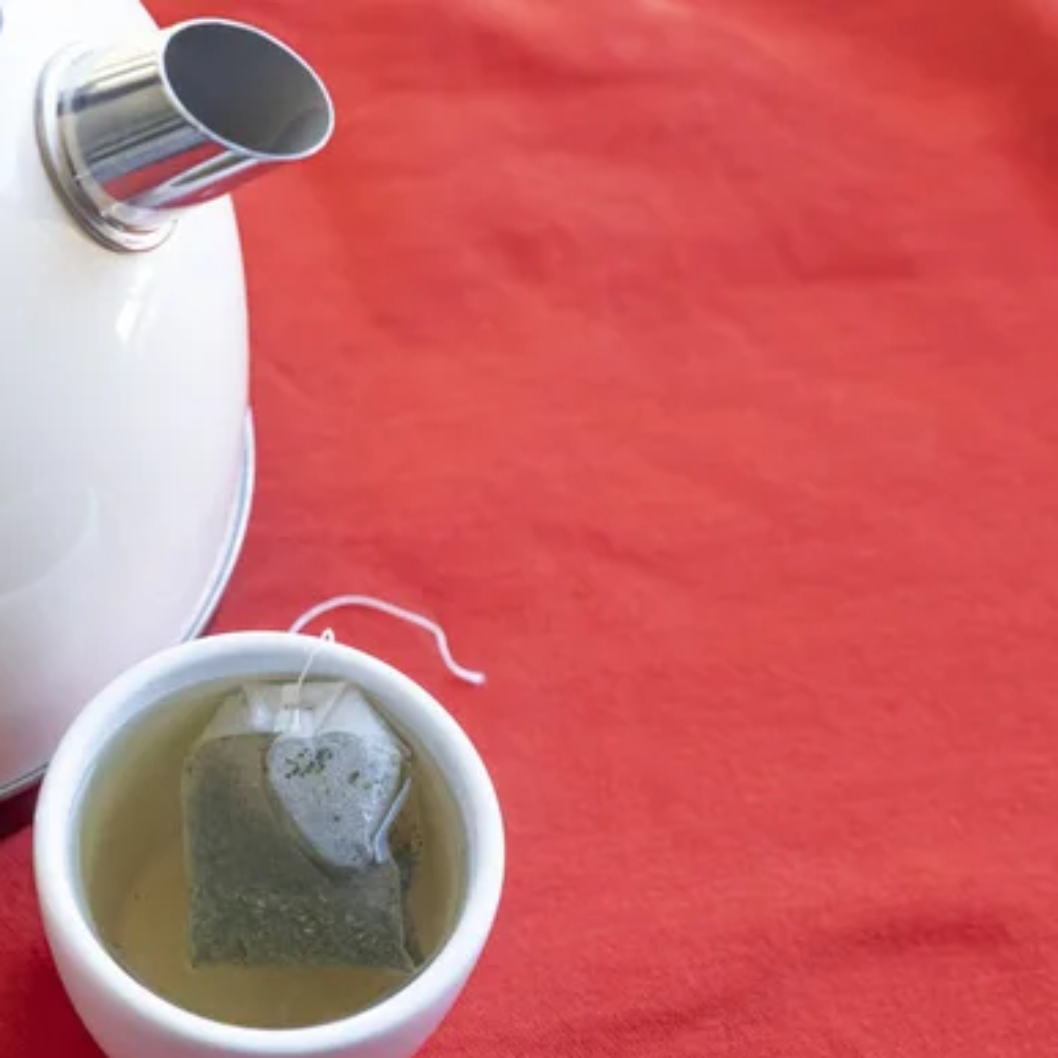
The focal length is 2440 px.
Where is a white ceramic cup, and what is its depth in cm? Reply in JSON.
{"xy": [212, 1045], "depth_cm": 42.8}
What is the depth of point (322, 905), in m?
0.458
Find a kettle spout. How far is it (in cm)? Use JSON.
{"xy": [174, 124], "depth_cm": 42.2}
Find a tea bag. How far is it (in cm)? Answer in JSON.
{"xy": [297, 831], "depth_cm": 46.3}
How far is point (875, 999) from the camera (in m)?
0.513
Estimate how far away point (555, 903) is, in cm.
52.5
